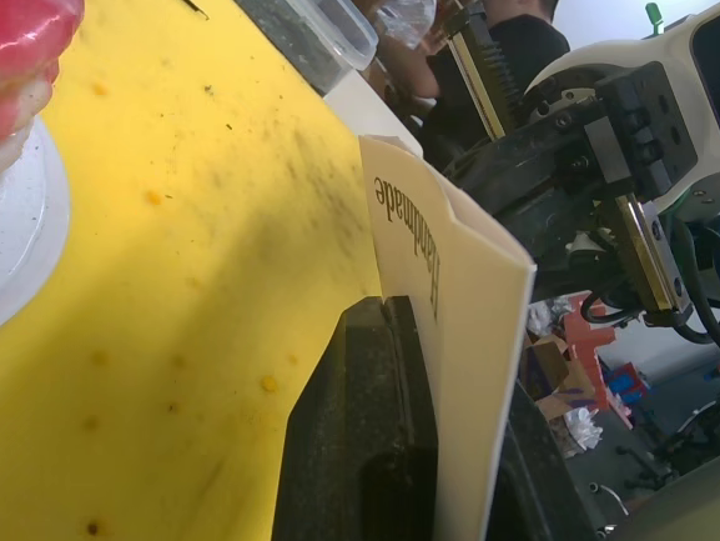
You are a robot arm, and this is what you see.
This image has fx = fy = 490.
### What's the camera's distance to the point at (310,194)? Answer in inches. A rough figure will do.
The depth is 11 in.

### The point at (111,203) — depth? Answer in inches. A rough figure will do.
That's 6 in.

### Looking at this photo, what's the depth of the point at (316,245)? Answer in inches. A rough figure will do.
Maybe 10 in.

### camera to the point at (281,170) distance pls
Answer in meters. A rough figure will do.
About 0.27 m.

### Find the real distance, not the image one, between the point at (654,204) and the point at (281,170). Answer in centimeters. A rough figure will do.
It comes to 18 cm.

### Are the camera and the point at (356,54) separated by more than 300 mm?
Yes.

